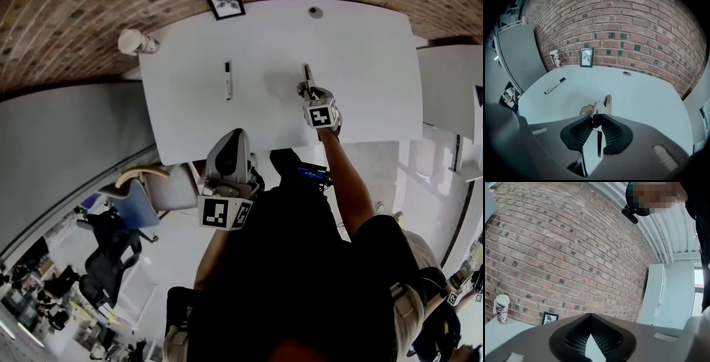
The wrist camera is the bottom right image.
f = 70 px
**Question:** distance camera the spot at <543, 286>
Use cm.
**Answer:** 40.5 cm or so.

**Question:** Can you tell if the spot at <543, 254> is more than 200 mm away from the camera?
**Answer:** yes

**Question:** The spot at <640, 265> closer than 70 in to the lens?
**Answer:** yes

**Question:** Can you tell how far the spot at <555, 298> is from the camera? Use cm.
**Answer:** It's roughly 44.2 cm from the lens.

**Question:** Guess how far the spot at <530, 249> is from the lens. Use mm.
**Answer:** Maybe 362 mm.

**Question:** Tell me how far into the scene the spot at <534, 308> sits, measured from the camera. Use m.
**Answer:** Somewhere near 0.351 m.

